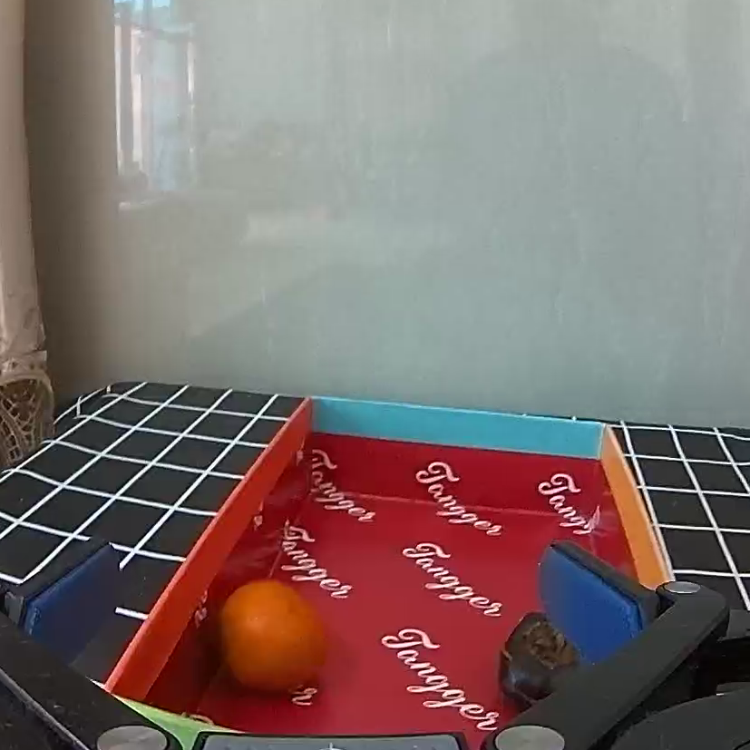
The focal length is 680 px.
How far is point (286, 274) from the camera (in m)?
0.568
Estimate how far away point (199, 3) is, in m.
0.511
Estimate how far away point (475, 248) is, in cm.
52.4
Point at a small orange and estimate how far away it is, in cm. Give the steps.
Location: (274, 639)
Opposite edges: (220, 641), (324, 630)
Span in the image = √((324 − 220)² + (641 − 630)²) = 105 px
Real span ≈ 3.8 cm
Distance from the camera = focal length × real span ÷ span in the image = 680 × 3.8 ÷ 105 = 24.6 cm
